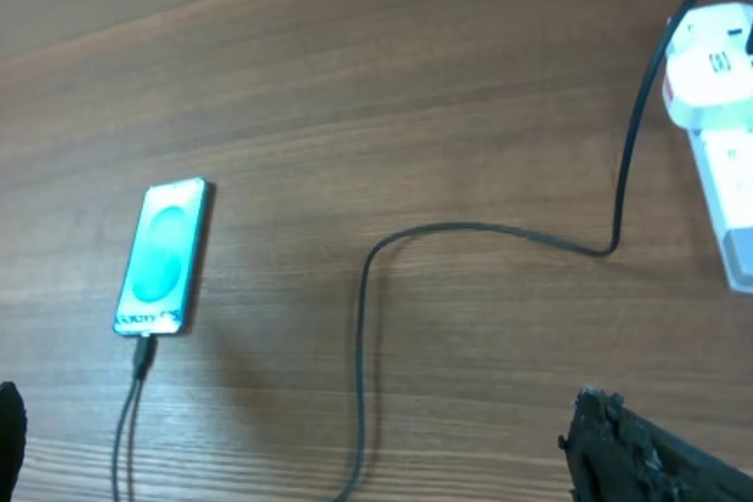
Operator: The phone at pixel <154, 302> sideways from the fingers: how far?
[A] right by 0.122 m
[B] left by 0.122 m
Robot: B
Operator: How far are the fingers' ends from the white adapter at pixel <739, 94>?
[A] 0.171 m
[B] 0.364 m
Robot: B
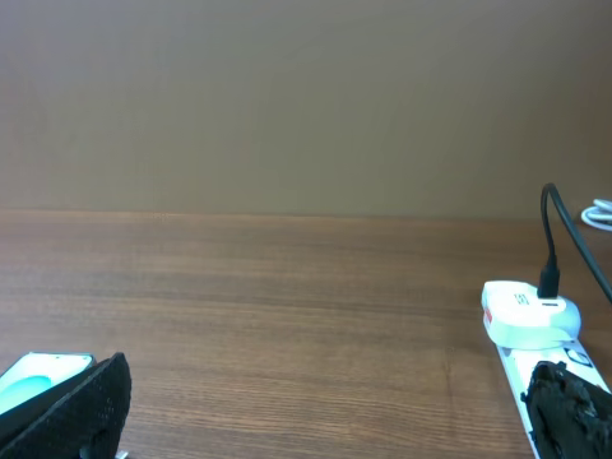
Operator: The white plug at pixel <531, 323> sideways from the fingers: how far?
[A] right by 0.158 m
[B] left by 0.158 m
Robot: A
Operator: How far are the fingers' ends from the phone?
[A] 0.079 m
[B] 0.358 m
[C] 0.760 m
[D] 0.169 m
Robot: B
